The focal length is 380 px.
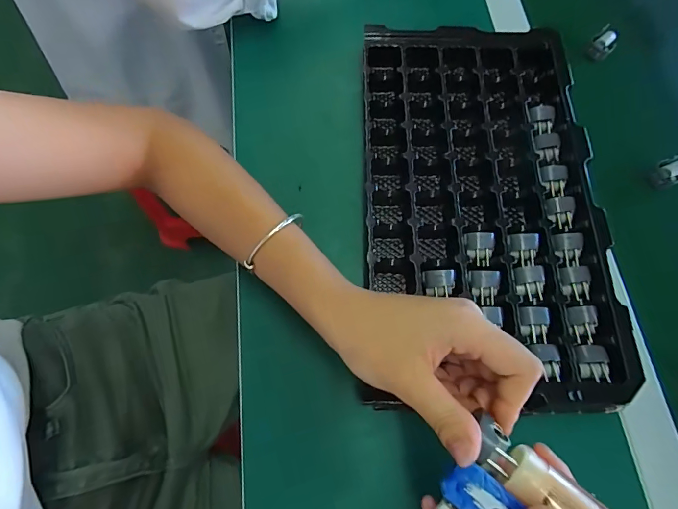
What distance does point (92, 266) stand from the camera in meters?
1.046

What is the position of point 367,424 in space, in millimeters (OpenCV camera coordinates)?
(22, 133, 301)

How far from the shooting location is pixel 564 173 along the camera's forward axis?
0.345m

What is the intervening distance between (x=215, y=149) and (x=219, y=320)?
0.821ft

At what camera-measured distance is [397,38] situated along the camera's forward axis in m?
0.390

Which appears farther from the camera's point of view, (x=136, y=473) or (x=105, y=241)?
(x=105, y=241)

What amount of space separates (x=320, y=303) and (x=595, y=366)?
0.218 metres

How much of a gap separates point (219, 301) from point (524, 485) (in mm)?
402

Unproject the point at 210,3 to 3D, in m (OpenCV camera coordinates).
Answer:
(-0.123, -0.240, 0.367)

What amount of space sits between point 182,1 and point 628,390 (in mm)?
493

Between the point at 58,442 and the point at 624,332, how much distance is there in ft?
1.547

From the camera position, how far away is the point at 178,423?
0.427 meters

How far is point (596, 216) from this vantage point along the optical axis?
0.326m

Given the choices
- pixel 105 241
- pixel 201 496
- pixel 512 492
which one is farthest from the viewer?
pixel 105 241

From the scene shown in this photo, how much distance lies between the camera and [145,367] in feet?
1.438

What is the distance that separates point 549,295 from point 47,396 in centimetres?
43.8

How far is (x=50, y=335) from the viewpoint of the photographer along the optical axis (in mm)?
383

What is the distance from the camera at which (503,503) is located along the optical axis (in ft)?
0.640

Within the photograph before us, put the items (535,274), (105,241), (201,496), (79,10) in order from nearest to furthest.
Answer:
1. (535,274)
2. (201,496)
3. (79,10)
4. (105,241)

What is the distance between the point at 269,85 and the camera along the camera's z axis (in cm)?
42.2

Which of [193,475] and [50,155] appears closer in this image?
[50,155]

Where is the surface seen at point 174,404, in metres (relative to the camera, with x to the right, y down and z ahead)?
(-0.187, 0.170, 0.436)

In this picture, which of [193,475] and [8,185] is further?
[193,475]
